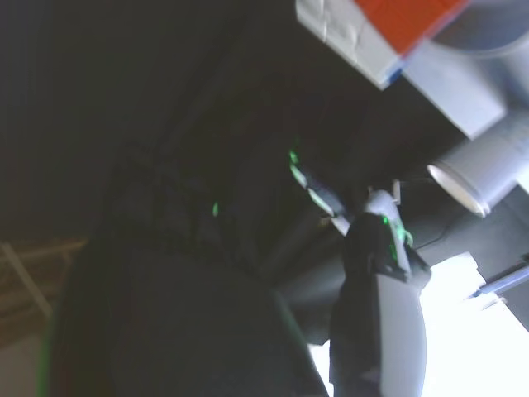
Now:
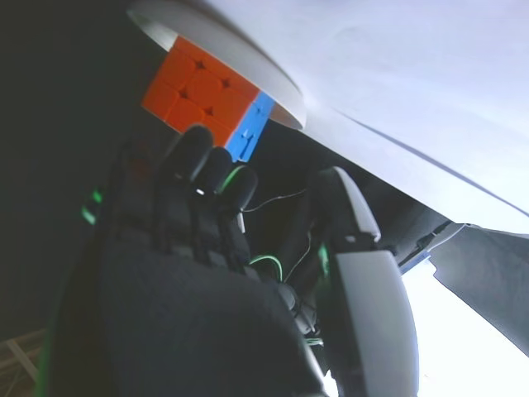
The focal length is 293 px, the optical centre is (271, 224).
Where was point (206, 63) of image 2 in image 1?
out of view
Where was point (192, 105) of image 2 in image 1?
out of view
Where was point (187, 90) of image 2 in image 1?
out of view
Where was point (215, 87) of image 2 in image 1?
out of view
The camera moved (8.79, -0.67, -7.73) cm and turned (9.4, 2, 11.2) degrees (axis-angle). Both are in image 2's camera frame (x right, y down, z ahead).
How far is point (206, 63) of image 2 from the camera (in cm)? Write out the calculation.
Same point in image 1: out of view, so can't triangulate
Depth by eye: about 22.0 cm
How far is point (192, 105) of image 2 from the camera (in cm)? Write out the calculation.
Same point in image 1: out of view, so can't triangulate
Depth by eye: about 22.9 cm
